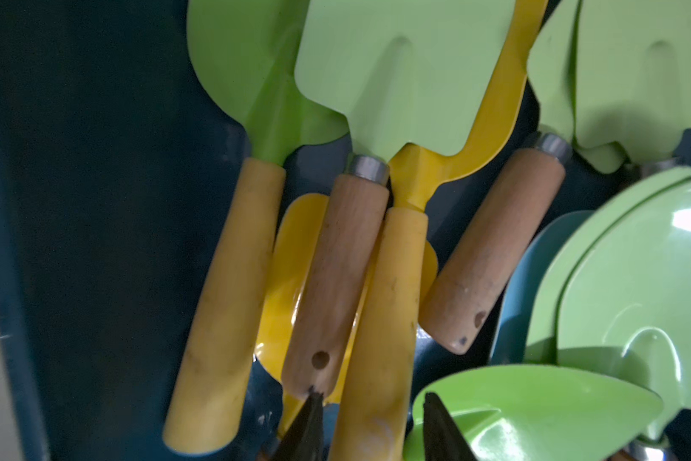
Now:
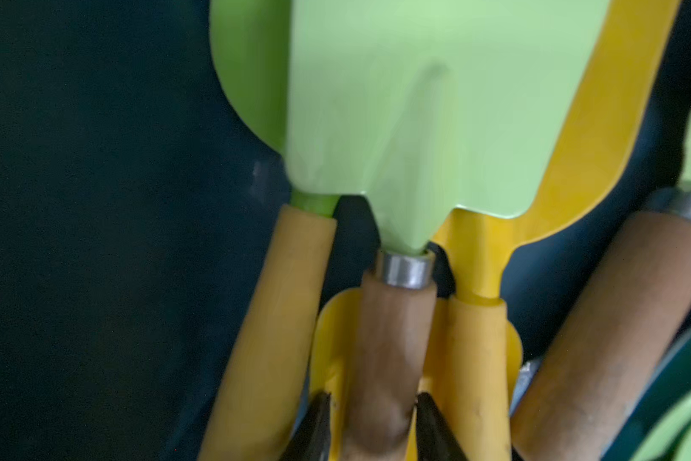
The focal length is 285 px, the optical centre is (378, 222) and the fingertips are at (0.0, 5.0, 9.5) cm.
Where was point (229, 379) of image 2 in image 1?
[208, 281]
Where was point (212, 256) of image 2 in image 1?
[199, 206]
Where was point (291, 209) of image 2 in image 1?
[251, 159]
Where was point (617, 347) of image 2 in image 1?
[487, 239]
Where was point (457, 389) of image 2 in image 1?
[380, 272]
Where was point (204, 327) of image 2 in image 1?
[191, 257]
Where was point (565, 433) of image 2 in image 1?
[449, 302]
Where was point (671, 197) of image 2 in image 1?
[534, 138]
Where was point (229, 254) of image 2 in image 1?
[211, 205]
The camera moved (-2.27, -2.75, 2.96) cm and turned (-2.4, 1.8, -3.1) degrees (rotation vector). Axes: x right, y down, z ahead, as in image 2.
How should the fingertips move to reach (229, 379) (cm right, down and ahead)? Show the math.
Same point in image 1: (208, 281)
Lens distortion: small
Corrected for the turn = (208, 281) rotated by (2.4, -1.8, 3.1) degrees = (194, 260)
Disparity in y = 260 - 379 = -119 px
Pixels from centre = 260 - 222 = 38 px
Depth = (focal length * move down - pixels from centre * move ahead) / disparity = (285 * (-2.75) - 38 * 2.96) / (-119) = (-783.75 - 112.48) / (-119) = -896.23 / (-119) = 7.5 cm
Right of the camera ~ -3.9 cm
Down from the camera ~ 3.9 cm
From the fingertips = (right, down, depth) - fingertips = (-3.9, 3.9, 7.5) - (0.0, 5.0, 9.5) = (-3.9, -1.1, -2.0) cm
Would closing now pinch that exact spot? no
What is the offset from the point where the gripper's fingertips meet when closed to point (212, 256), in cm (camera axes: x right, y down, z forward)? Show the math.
Same point in image 1: (199, 206)
Lens distortion: small
Corrected for the turn = (199, 206) rotated by (2.4, -1.8, 3.1) degrees = (187, 183)
Disparity in y = 183 - 256 = -73 px
Pixels from centre = 183 - 222 = -39 px
Depth = (focal length * move down - pixels from centre * move ahead) / disparity = (285 * (-2.75) - (-39) * 2.96) / (-73) = (-783.75 - (-115.44)) / (-73) = -668.31 / (-73) = 9.2 cm
Right of the camera = (x - centre x) * depth / focal length = (212 - 378) * 9.2 / 285 = -5.4 cm
Down from the camera = (y - centre y) * depth / focal length = (256 - 222) * 9.2 / 285 = 1.1 cm
From the fingertips = (right, down, depth) - fingertips = (-5.4, 1.1, 9.2) - (0.0, 5.0, 9.5) = (-5.4, -3.9, -0.3) cm
Would closing now pinch that exact spot? no
